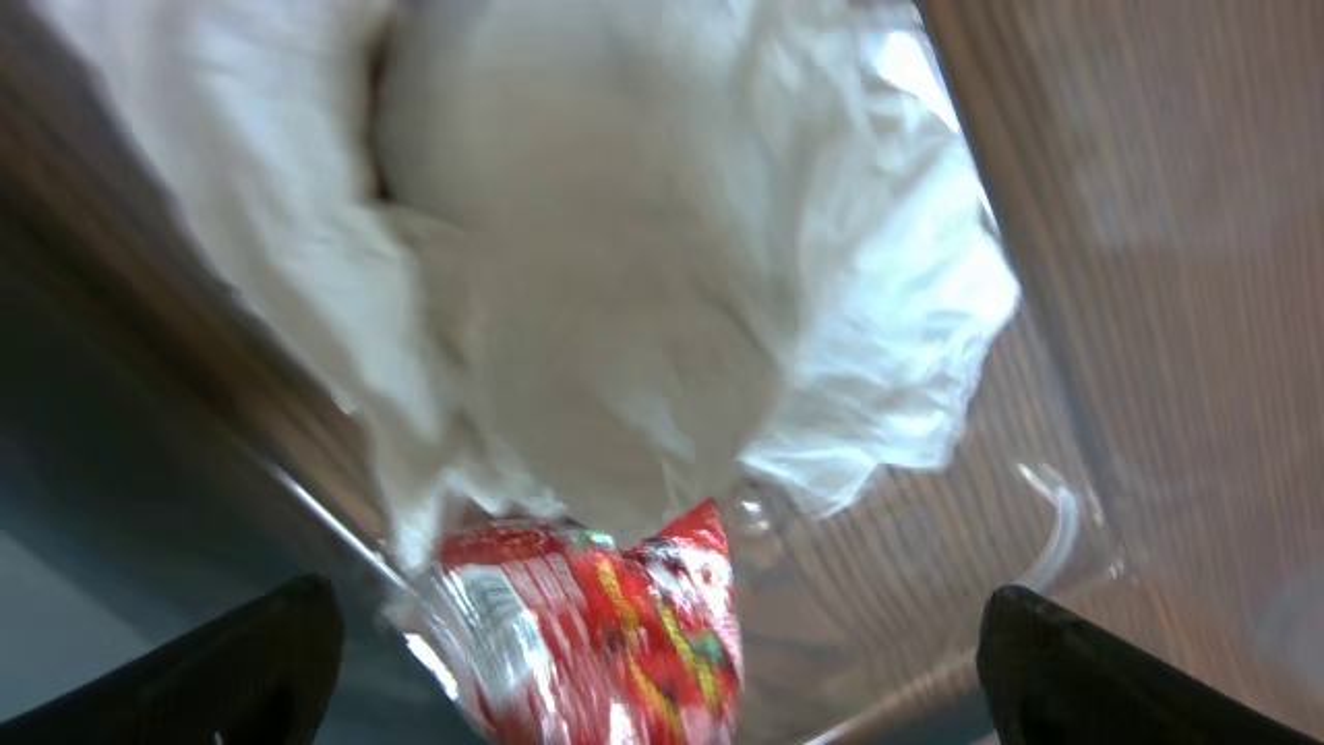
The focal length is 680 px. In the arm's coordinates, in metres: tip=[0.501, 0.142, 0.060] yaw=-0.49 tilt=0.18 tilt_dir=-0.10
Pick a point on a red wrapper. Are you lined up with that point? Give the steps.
Red wrapper: pixel (600, 623)
Going straight down, the gripper lands at: (631, 499)
Error right in the image ≈ -0.005 m
Error up in the image ≈ -0.035 m
Image right, in the arm's axes = (cos(yaw), sin(yaw)) = (cos(-0.49), sin(-0.49)) = (0.882, -0.471)
Image up, in the arm's axes = (-sin(yaw), cos(yaw)) = (0.471, 0.882)
Move = error right × image right + error up × image up = -0.005 × (0.882, -0.471) + (-0.035) × (0.471, 0.882) = (-0.021, -0.029) m
Goal = tip + move = (0.501, 0.142) + (-0.021, -0.029) = (0.480, 0.113) m
Distance to move = √((-0.021)² + (-0.029)²) = 0.036 m
Lined up (within 0.02 m)? 0.036 ≥ 0.02, so no
